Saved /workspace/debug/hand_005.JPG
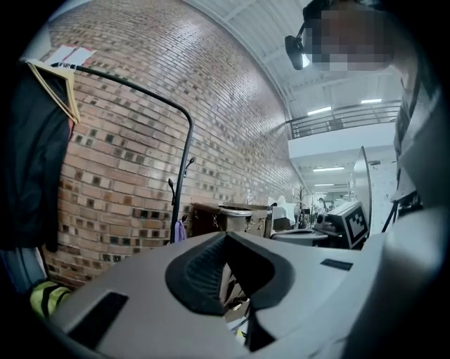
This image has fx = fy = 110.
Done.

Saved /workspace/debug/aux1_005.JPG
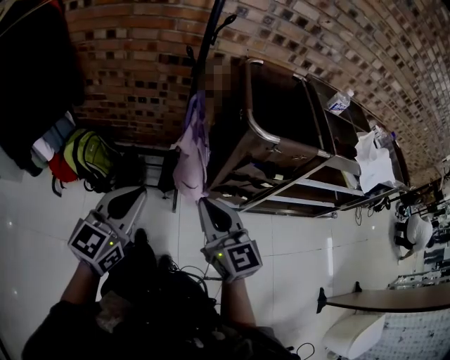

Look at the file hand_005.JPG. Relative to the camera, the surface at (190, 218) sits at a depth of 733 millimeters.
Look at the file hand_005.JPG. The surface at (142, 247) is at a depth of 484 millimeters.
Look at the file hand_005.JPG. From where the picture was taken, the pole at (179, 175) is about 474 millimeters away.
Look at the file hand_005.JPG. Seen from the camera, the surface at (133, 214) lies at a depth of 477 millimeters.
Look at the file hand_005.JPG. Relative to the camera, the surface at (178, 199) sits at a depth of 459 millimeters.
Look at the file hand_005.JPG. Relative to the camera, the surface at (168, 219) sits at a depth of 620 millimeters.
